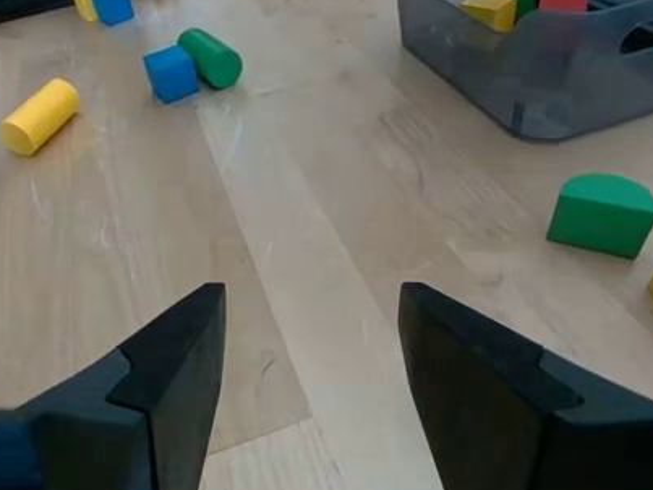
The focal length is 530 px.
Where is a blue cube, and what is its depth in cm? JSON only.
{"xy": [169, 62], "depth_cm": 39.3}
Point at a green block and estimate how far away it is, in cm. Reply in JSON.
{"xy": [608, 208], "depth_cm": 23.0}
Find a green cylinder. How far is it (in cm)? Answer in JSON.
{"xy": [216, 57], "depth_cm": 39.5}
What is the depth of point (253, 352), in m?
0.234
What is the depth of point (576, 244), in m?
0.249
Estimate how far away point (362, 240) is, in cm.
27.3
